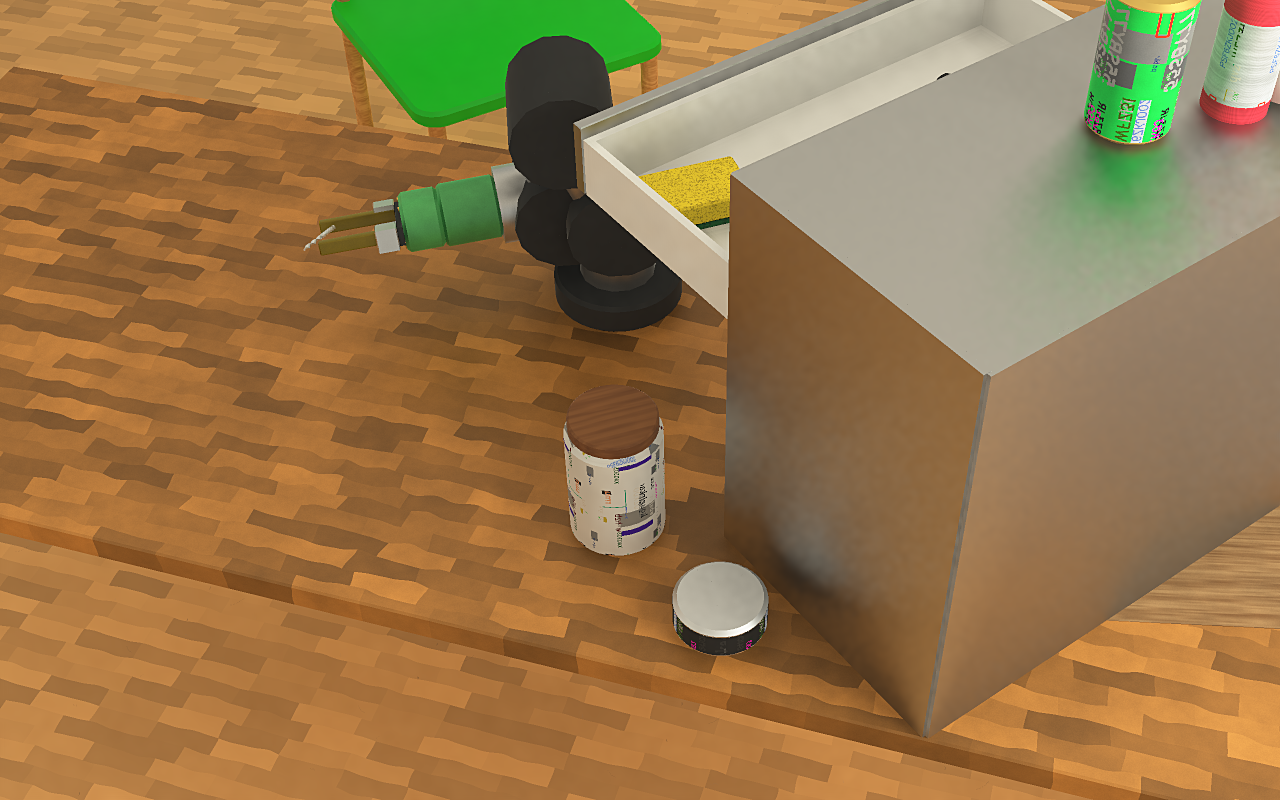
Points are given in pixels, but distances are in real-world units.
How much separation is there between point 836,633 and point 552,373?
1.462 ft

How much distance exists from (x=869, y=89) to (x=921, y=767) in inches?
39.60

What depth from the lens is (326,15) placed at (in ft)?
11.80

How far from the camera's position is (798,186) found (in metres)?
1.22

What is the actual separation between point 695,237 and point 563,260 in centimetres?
38.2

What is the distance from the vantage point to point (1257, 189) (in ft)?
3.95

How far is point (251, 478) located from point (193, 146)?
1.913 ft

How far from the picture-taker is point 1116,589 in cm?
141.6

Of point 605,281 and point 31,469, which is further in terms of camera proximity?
point 605,281

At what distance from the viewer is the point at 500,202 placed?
5.488ft

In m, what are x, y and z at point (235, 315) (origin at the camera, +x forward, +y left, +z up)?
(1.770, 0.440, 0.092)

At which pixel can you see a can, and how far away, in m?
[720,608], 1.422 m

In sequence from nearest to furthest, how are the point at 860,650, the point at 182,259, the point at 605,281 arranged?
the point at 860,650 → the point at 605,281 → the point at 182,259

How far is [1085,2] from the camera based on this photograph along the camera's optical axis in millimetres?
3558

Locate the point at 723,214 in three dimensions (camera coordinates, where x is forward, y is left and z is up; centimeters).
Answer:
(144.1, -7.4, 16.4)

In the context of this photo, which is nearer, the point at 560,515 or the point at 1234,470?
the point at 1234,470

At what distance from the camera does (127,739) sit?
2250 millimetres

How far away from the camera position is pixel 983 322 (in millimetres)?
1107
